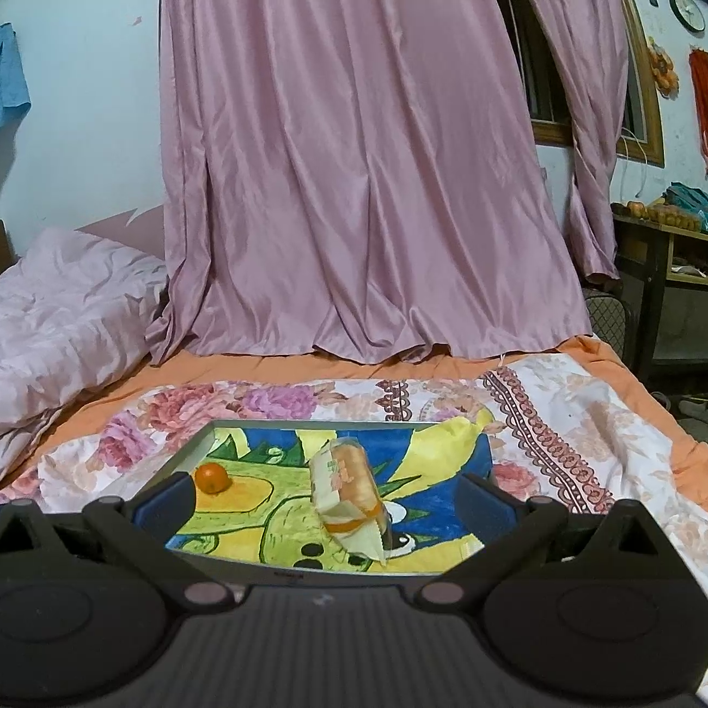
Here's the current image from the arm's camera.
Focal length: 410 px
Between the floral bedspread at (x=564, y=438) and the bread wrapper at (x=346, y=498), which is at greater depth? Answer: The floral bedspread, I'd say.
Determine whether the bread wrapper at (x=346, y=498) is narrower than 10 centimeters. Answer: yep
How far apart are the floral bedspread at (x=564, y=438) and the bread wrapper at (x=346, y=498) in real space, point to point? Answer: Approximately 32.1 centimeters.
